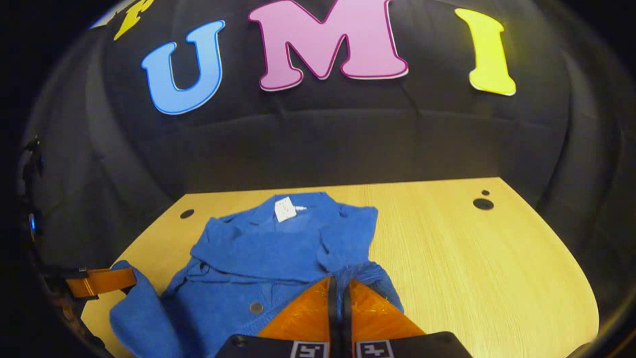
depth to the garment at (267, 251) (cm): 36.4
the spot at pixel (285, 259) depth from viewpoint (cm): 33.8
the spot at pixel (203, 212) distance from lens (cm): 60.8
further back: the spot at pixel (315, 270) or the spot at pixel (264, 303): spot at pixel (315, 270)
